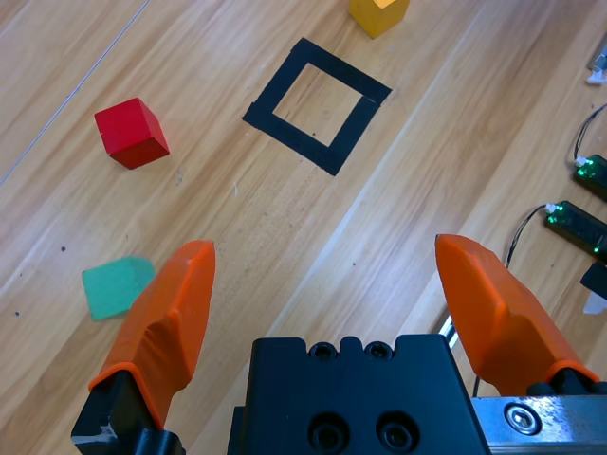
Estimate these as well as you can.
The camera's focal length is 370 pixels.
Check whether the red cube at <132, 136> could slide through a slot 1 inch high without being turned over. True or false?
false
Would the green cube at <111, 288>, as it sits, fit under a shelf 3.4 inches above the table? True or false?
true
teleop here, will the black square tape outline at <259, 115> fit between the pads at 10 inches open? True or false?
true
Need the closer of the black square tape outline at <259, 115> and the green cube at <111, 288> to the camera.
the green cube
